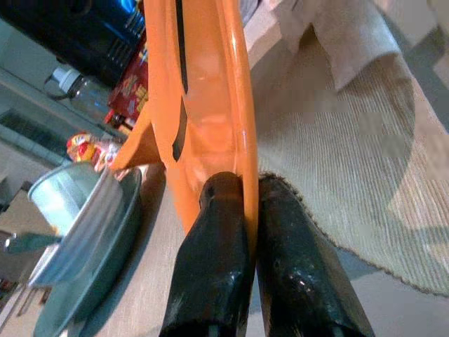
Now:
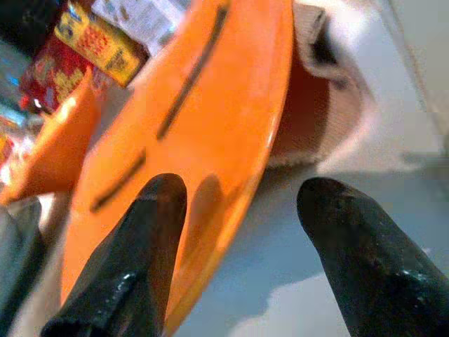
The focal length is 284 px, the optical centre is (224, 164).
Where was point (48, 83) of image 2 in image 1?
[131, 96]
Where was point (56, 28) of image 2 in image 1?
[140, 52]
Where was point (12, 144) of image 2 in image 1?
[100, 151]
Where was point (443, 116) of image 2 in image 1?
out of view
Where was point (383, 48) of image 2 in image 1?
out of view
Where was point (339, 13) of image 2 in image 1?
out of view
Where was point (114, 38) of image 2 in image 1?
hidden
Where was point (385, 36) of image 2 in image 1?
out of view
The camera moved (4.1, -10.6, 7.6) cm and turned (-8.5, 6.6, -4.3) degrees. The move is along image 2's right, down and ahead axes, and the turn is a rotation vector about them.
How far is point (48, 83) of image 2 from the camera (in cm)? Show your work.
Match in image 1: (131, 96)
Lens distortion: small
Without the rotation = (131, 96) rotated by (8.5, -6.6, 4.3) degrees = (95, 36)
Shift in x = 95 - 48 = 47 px
Pixels from centre = 95 - 224 = -129 px
Depth = (focal length * move right - pixels from centre * move ahead) / shift = (284 * 4.1 - (-129) * 7.6) / 47 = (1164.4 - (-980.4)) / 47 = 2144.8 / 47 = 45.6 cm
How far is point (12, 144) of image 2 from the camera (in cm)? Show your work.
Match in image 1: (100, 151)
Lens distortion: small
Without the rotation = (100, 151) rotated by (8.5, -6.6, 4.3) degrees = (59, 95)
Shift in y = 95 - 144 = -49 px
Pixels from centre = 95 - 164 = -69 px
Depth = (focal length * move down - pixels from centre * move ahead) / shift = (284 * (-10.6) - (-69) * 7.6) / (-49) = (-3010.4 - (-524.4)) / (-49) = -2486 / (-49) = 50.7 cm
